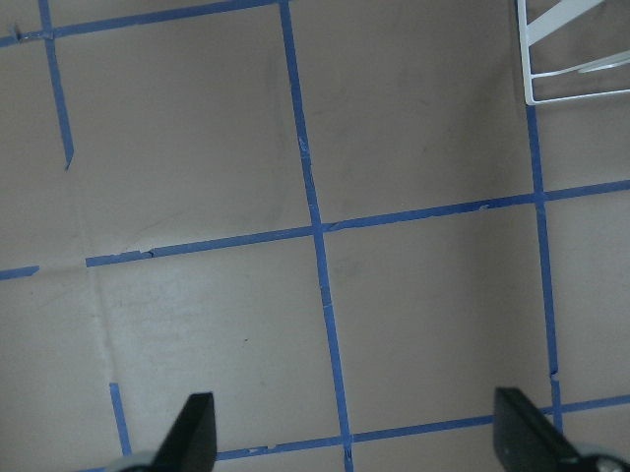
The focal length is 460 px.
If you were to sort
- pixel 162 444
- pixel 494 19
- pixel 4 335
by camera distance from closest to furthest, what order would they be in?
pixel 162 444 → pixel 494 19 → pixel 4 335

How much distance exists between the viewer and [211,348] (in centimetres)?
50.2

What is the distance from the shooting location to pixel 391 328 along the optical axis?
0.500 m

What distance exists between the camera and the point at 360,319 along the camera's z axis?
0.499 meters

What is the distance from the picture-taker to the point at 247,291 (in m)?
0.495

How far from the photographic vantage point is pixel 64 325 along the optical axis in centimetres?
49.9

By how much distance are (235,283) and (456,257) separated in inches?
9.40

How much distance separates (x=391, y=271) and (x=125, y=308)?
0.290m

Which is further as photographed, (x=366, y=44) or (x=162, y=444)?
(x=366, y=44)

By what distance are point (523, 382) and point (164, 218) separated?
430 mm

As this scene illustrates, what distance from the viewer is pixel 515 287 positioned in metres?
0.495

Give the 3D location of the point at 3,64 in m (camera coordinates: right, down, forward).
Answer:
(-0.322, -0.177, 0.466)

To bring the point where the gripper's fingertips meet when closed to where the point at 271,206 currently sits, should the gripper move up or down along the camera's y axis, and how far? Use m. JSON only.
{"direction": "up", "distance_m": 0.090}

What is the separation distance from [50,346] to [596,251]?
0.602 metres

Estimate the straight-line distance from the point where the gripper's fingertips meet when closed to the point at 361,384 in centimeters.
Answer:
36.5

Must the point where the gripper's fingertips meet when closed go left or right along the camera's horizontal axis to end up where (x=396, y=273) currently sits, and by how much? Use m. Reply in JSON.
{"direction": "right", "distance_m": 0.073}

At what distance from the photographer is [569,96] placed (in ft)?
1.545

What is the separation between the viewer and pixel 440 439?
0.515 meters

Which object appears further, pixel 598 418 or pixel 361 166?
pixel 598 418

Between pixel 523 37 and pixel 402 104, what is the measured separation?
0.445 feet

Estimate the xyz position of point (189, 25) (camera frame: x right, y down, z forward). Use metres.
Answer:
(-0.129, -0.214, 0.463)

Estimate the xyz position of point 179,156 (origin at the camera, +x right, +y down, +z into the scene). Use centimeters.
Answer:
(-14.3, -8.3, 47.8)

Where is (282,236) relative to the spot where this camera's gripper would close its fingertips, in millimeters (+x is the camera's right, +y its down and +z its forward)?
(-49, -57, 328)

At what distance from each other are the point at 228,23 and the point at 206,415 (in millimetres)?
428

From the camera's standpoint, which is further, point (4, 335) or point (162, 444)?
point (4, 335)

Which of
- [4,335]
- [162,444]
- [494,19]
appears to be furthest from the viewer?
[4,335]

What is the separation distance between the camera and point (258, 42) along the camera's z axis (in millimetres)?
465
